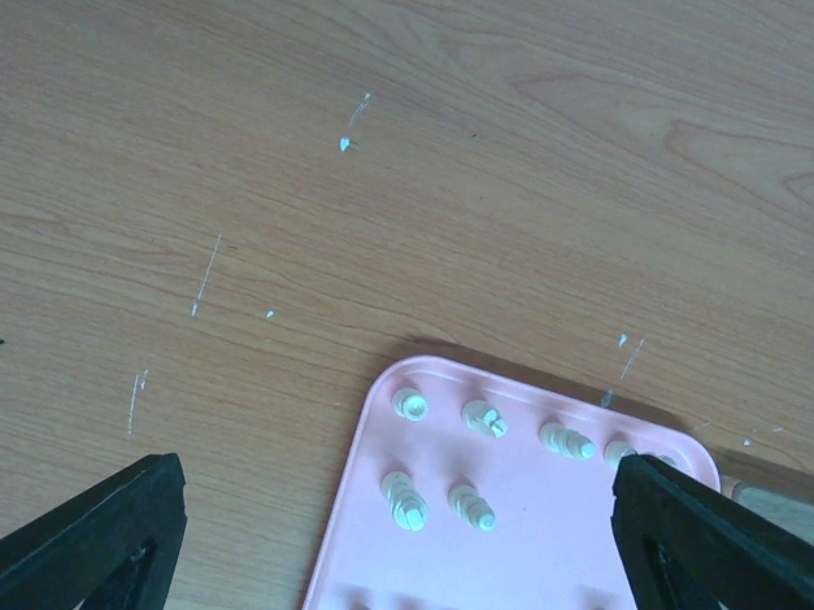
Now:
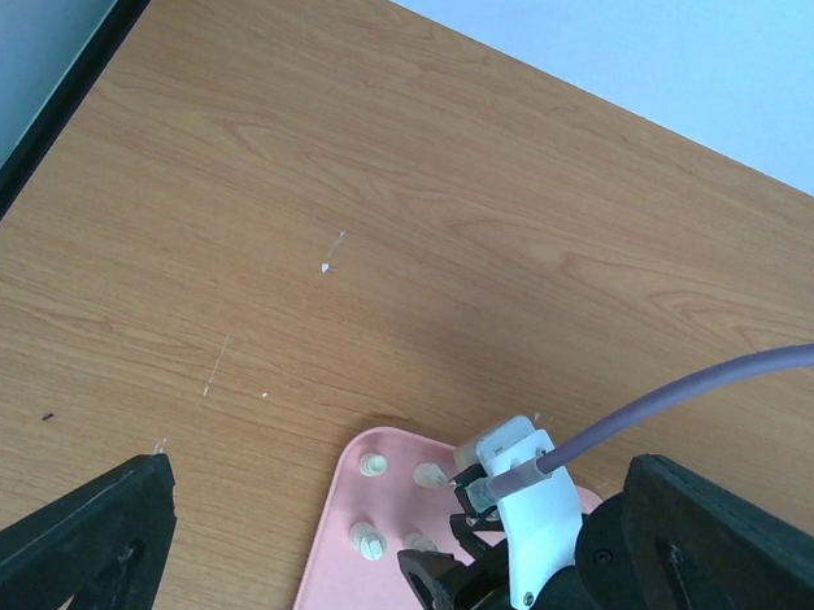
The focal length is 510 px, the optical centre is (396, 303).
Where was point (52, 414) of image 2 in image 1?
[2, 341]
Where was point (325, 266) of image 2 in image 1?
[344, 142]
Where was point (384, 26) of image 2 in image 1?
out of view
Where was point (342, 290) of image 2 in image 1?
[368, 174]
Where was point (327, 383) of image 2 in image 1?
[351, 298]
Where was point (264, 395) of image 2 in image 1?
[269, 314]
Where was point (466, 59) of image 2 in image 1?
out of view
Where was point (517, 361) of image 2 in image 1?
[600, 268]
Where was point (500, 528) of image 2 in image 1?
moved
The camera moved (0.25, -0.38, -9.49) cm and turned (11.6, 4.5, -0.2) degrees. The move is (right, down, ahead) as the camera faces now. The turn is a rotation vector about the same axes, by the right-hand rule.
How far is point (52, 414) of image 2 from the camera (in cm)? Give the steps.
In image 1: (2, 341)
Lens distortion: small
Without the rotation = (2, 341) rotated by (-11.6, -4.5, 0.2) degrees = (-84, 453)
Disparity in x = -84 − 52 = -136 px
Pixels from centre = -84 − 396 = -480 px
Depth = (focal length × move right − pixels from centre × move ahead) / disparity = (510 × 0.25 − (-480) × (-9.49)) / (-136) = (127.5 − 4555.2) / (-136) = -4427.7 / (-136) = 32.6 cm
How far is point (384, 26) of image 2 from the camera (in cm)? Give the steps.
In image 1: out of view, so can't triangulate
Depth ≈ 48.6 cm
